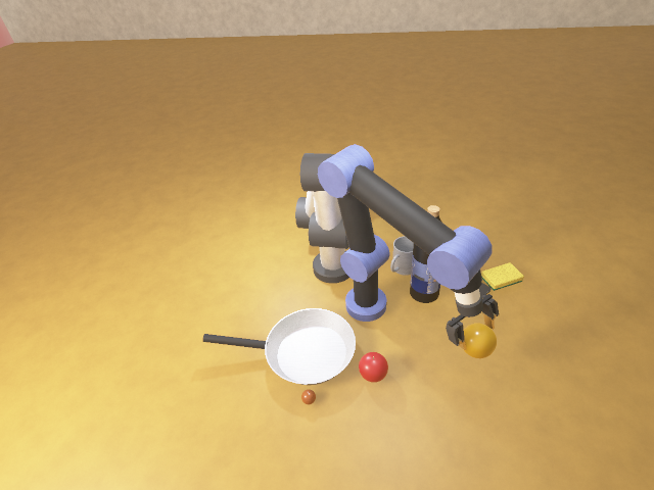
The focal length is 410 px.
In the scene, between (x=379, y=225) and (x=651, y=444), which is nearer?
(x=651, y=444)

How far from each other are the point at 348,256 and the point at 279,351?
327 millimetres

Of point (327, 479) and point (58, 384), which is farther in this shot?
point (58, 384)

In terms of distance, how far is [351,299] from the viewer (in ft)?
3.93

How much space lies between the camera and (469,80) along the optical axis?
2.59 m

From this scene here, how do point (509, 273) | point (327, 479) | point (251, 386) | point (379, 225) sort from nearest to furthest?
point (327, 479), point (251, 386), point (509, 273), point (379, 225)

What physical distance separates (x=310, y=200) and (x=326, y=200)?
10.4cm

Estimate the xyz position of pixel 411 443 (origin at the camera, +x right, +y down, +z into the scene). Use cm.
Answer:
(18.7, 44.1, 90.6)

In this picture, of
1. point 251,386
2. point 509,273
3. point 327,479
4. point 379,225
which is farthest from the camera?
point 379,225

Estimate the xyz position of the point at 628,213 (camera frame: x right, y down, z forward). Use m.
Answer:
(1.078, -0.111, 1.457)

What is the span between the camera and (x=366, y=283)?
1.10 m

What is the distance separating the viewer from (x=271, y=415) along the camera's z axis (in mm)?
979

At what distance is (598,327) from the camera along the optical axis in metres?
1.10

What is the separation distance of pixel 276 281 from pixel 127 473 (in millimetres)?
640

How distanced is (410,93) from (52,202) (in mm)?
2000

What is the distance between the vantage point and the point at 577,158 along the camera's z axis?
1.77m

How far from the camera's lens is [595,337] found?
1.08 metres

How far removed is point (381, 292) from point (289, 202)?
0.65m

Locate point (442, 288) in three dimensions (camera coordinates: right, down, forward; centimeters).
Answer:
(35.6, 13.3, 125.2)

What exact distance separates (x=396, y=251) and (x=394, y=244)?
4.1cm

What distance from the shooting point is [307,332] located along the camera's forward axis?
1.16 meters

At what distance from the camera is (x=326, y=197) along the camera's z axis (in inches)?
44.14
